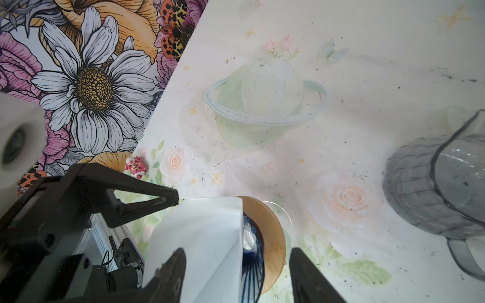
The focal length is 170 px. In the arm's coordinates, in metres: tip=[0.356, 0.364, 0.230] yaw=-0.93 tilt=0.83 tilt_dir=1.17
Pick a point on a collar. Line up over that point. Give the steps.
Collar: at (272, 230)
Going straight down, the gripper lands at: (280, 231)
Gap right in the picture: about -0.008 m
Gap up in the picture: about 0.000 m
Picture right, in the arm's axes = (cos(yaw), sin(yaw)) = (cos(-0.93), sin(-0.93)) = (0.598, -0.802)
Picture up, in the arm's axes = (-sin(yaw), cos(yaw)) = (0.802, 0.598)
Move = gap right * picture right + gap up * picture up = -0.008 * (0.598, -0.802) + 0.000 * (0.802, 0.598) = (-0.005, 0.006) m
Target = tip + move = (0.356, 0.364) + (-0.005, 0.006) = (0.351, 0.370) m
Length of the move = sqrt((-0.005)^2 + 0.006^2) = 0.008 m
Lined up already (within 0.02 m)? 0.008 < 0.02, so yes
